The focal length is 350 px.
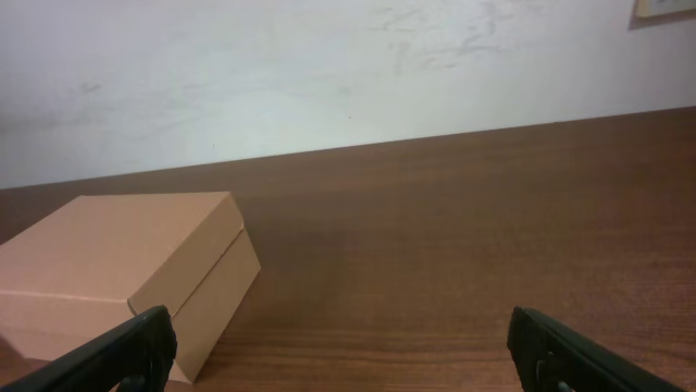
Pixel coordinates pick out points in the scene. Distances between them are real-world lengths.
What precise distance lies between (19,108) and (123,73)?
0.25 m

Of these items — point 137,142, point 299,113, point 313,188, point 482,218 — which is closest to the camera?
point 482,218

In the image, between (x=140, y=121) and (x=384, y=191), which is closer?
(x=384, y=191)

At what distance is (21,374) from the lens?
316 millimetres

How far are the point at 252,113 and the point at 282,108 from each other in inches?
2.17

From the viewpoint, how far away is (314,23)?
21.02 inches

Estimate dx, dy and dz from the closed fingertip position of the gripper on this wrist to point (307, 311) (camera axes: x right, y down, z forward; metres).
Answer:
(-0.034, 0.072, 0.227)

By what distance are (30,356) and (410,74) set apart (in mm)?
571

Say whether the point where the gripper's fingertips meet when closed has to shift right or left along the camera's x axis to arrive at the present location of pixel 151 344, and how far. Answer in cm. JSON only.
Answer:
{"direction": "left", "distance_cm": 4.6}

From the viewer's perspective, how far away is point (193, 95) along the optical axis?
0.61 metres

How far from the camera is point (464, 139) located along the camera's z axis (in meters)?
0.57

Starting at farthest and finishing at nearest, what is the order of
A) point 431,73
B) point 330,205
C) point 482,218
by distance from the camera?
point 431,73
point 330,205
point 482,218

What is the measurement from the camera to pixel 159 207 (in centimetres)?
32.8

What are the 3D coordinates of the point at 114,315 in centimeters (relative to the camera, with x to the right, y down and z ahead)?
(-15.3, 8.0, 23.3)

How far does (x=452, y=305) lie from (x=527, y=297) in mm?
62

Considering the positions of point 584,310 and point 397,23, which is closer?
point 584,310

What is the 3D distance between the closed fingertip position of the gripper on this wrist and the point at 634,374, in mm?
61

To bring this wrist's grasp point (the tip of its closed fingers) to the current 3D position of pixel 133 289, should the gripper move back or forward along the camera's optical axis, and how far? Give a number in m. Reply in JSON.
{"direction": "forward", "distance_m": 0.137}

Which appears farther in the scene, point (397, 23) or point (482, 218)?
point (397, 23)

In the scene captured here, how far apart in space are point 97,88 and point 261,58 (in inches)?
12.41

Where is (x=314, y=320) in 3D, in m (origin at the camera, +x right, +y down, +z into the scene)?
(-0.026, 0.111, 0.312)

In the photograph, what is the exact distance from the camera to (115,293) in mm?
231

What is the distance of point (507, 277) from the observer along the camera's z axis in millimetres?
316

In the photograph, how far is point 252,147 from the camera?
2.159 ft

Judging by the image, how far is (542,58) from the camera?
53.0 cm

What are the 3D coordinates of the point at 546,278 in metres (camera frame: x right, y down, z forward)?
(0.177, 0.073, 0.307)

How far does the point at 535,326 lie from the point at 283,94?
573 mm
